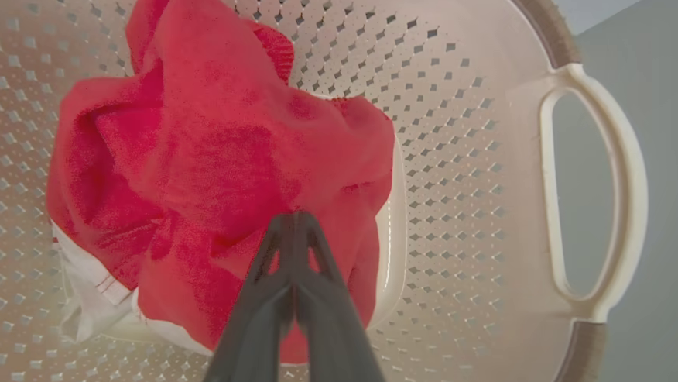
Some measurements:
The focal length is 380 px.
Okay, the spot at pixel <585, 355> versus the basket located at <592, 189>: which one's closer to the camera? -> The spot at pixel <585, 355>.
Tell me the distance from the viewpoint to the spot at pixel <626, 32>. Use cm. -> 39.5 cm.
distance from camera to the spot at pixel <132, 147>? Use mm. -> 133 mm.
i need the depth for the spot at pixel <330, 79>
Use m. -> 0.284 m.
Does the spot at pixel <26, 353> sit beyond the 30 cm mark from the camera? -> No.
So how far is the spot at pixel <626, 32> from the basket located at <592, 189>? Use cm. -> 16.6 cm.
